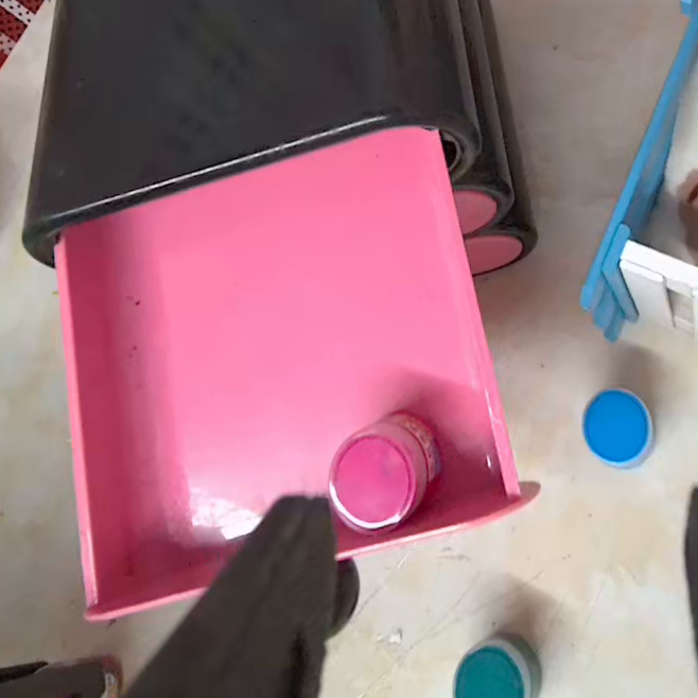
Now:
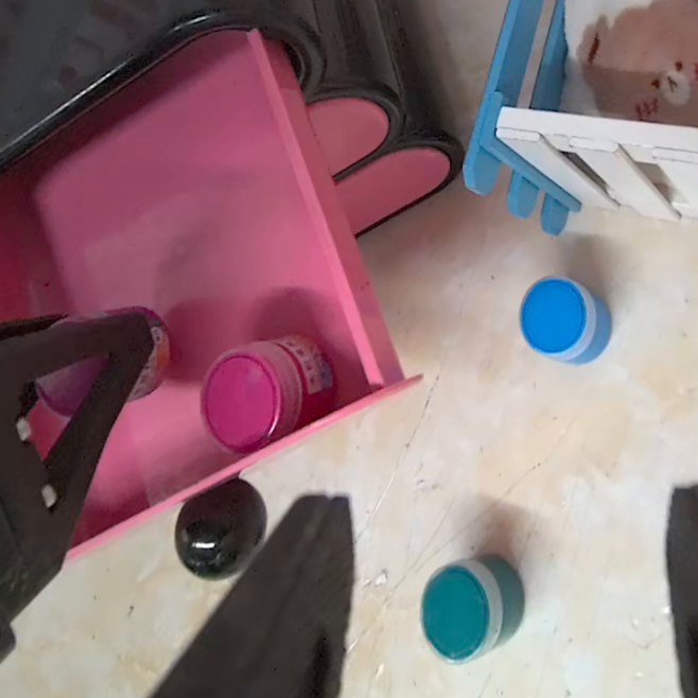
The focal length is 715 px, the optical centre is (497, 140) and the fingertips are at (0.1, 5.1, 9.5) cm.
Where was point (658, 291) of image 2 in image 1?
out of view
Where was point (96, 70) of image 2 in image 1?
[268, 131]
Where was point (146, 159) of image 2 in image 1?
[284, 216]
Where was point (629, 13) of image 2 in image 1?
out of view
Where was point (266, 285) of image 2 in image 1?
[393, 364]
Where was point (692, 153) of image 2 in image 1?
out of view
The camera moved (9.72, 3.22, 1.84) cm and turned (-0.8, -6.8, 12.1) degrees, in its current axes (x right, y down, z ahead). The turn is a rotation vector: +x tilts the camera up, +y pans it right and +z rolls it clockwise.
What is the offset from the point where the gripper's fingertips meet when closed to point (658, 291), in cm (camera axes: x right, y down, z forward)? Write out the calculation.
Same point in image 1: out of view, so can't triangulate
Estimated depth ≈ 33.3 cm
Right of the camera ≈ 7.5 cm
Down from the camera ≈ 6.6 cm
From the fingertips = (right, down, depth) - fingertips = (7.5, 6.6, 33.3) - (0.1, 5.1, 9.5) = (7.4, 1.5, 23.8) cm
Between the fingers? no
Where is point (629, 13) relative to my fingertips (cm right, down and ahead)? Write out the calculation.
Same point in image 1: out of view, so can't triangulate
Estimated depth ≈ 30.4 cm
Right of the camera ≈ 5.6 cm
Down from the camera ≈ -5.0 cm
From the fingertips = (right, down, depth) - fingertips = (5.6, -5.0, 30.4) - (0.1, 5.1, 9.5) = (5.5, -10.1, 20.9) cm
Between the fingers? no
